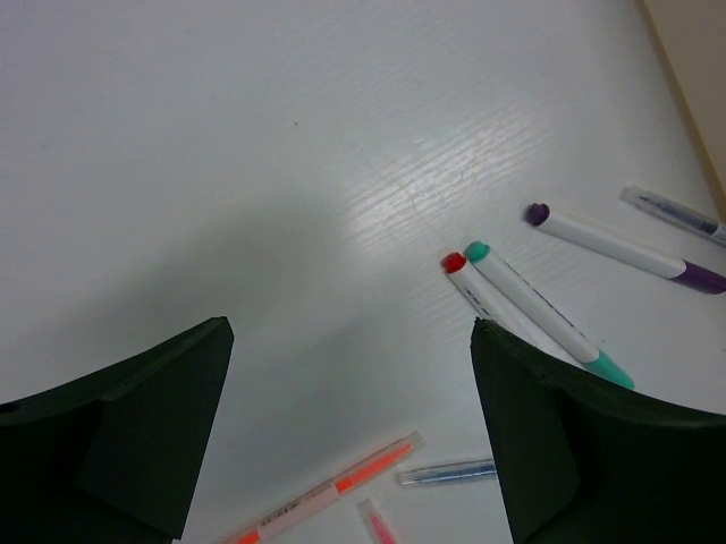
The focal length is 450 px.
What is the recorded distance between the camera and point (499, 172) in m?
0.237

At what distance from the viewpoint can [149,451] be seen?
9.5cm

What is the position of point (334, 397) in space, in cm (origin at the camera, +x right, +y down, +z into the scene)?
(-1.8, 6.7, 23.8)

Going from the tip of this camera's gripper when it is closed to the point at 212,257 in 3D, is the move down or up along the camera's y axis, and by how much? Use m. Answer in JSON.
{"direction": "up", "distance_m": 0.026}

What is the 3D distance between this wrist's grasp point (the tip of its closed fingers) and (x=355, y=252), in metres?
0.089

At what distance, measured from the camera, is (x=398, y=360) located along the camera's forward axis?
24.0 cm

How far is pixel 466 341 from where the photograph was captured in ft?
0.796

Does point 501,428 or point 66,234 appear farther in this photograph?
point 66,234

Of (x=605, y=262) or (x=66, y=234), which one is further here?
(x=605, y=262)

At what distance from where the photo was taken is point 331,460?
0.791 feet

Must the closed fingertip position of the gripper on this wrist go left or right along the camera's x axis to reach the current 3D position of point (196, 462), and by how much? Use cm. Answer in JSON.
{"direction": "left", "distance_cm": 4.0}

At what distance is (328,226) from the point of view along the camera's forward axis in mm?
231

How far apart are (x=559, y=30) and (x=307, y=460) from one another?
267 millimetres

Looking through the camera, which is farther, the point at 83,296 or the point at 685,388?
the point at 685,388

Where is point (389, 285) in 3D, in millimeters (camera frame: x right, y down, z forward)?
(12, 7, 236)

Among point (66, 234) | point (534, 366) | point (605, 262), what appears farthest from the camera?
point (605, 262)

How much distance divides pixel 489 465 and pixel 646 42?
24.8cm

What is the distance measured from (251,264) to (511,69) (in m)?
0.170

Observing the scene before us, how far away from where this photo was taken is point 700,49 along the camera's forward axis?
0.219m

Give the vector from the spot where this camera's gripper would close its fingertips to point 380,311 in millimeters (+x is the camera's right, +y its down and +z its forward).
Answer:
(14, 2, 88)

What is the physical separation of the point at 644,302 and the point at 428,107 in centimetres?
16.5

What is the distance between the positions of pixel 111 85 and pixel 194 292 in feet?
0.358

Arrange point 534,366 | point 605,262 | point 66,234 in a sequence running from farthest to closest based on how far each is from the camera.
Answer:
point 605,262 → point 66,234 → point 534,366

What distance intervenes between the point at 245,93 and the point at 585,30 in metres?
0.183

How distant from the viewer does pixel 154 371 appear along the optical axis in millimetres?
97

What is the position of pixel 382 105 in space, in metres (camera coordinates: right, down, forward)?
(0.008, -0.086, 0.228)

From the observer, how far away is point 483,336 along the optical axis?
13.2 cm
